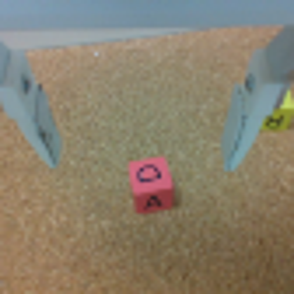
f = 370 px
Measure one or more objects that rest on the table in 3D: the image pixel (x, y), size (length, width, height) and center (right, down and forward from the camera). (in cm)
- red letter cube: [152, 187], [3.8, 3.7, 3.4], [0.2, 3.6, 33.7] cm

